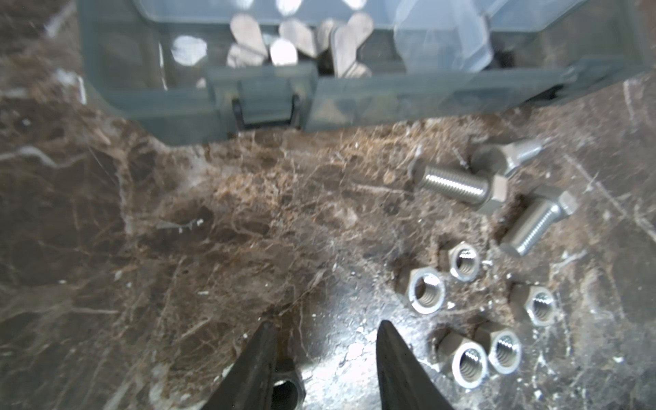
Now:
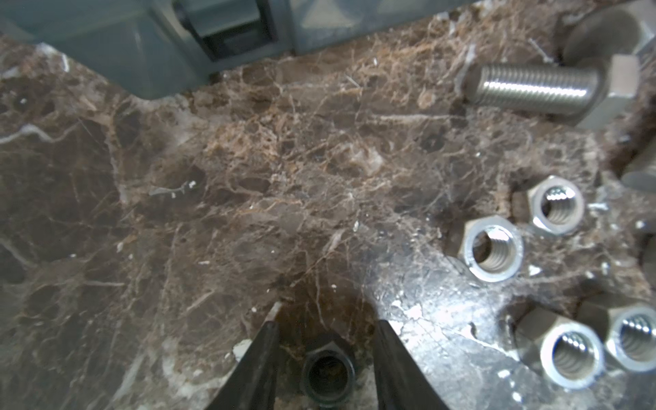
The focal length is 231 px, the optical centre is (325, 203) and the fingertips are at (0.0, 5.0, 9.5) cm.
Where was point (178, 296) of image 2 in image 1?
[174, 323]
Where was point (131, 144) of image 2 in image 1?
[143, 179]
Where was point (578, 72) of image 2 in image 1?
[478, 179]
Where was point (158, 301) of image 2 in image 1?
[153, 328]
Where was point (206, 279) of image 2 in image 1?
[204, 308]
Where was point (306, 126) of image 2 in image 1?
[302, 185]
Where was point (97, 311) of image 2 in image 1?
[83, 339]
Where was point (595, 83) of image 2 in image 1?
[486, 188]
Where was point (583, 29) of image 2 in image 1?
[481, 151]
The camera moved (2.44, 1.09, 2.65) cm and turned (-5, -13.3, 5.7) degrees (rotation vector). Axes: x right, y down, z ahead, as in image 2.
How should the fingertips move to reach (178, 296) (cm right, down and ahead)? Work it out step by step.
Match in image 1: (174, 323)
Lens distortion: small
Corrected for the turn = (174, 323) rotated by (5, 13.3, -5.7) degrees = (255, 297)
Disparity in x = 255 - 178 = 77 px
Pixels from centre = 255 - 325 = -70 px
Depth = (focal length * move right - pixels from centre * move ahead) / disparity = (231 * 2.44 - (-70) * 2.65) / 77 = (563.64 - (-185.5)) / 77 = 749.14 / 77 = 9.7 cm
Right of the camera: about -6.2 cm
Down from the camera: about 3.7 cm
From the fingertips = (right, down, depth) - fingertips = (-6.2, 3.7, 9.7) - (0.0, 5.0, 9.5) = (-6.2, -1.3, 0.2) cm
Is that point where the fingertips would close? no
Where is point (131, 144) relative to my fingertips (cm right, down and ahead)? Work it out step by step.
Match in image 1: (143, 179)
Lens distortion: small
Corrected for the turn = (143, 179) rotated by (5, 13.3, -5.7) degrees = (214, 177)
Disparity in x = 214 - 131 = 83 px
Pixels from centre = 214 - 325 = -111 px
Depth = (focal length * move right - pixels from centre * move ahead) / disparity = (231 * 2.44 - (-111) * 2.65) / 83 = (563.64 - (-294.15)) / 83 = 857.79 / 83 = 10.3 cm
Right of the camera = (x - centre x) * depth / focal length = (131 - 325) * 10.3 / 231 = -8.7 cm
Down from the camera = (y - centre y) * depth / focal length = (144 - 203) * 10.3 / 231 = -2.6 cm
From the fingertips = (right, down, depth) - fingertips = (-8.7, -2.6, 10.3) - (0.0, 5.0, 9.5) = (-8.7, -7.6, 0.8) cm
Is that point where the fingertips would close? no
